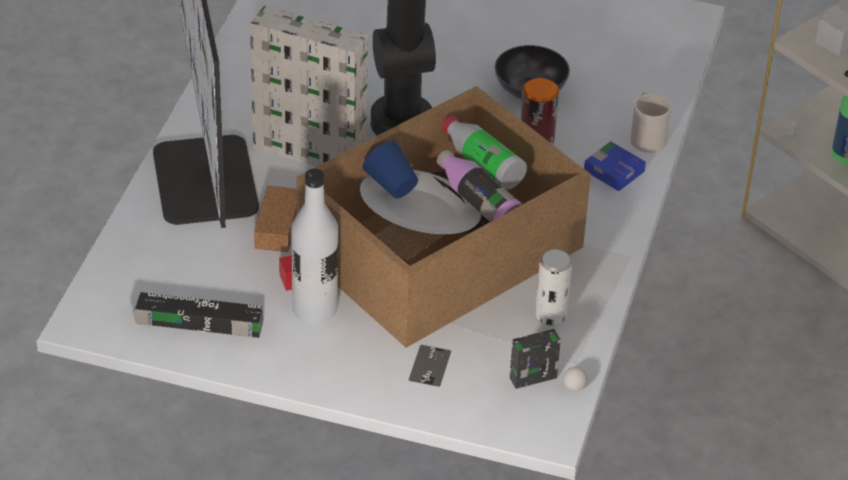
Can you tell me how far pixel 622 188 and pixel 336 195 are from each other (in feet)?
1.768

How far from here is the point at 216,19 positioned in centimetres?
552.6

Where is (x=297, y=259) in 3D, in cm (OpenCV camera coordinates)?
(-20.8, 3.2, 375.2)

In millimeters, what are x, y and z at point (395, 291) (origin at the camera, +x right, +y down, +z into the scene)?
(-47, 85, 3746)

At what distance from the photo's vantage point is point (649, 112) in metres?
4.202

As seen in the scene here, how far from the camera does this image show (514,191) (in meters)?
4.067

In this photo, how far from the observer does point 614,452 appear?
4542mm

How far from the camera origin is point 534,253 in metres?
3.900

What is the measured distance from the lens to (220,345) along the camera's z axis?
379.3cm

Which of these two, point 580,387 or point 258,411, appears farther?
point 258,411

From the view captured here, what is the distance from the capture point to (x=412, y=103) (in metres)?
4.149

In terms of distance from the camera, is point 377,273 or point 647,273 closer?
point 377,273

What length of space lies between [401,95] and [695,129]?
1.330 metres

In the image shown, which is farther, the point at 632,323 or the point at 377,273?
the point at 632,323

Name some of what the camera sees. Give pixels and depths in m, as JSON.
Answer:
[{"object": "bottle", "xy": [477, 187], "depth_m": 3.873}, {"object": "box", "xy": [199, 314], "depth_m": 3.795}]

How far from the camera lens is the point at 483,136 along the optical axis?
154.87 inches

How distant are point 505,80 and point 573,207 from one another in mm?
486

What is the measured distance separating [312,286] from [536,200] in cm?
40.2
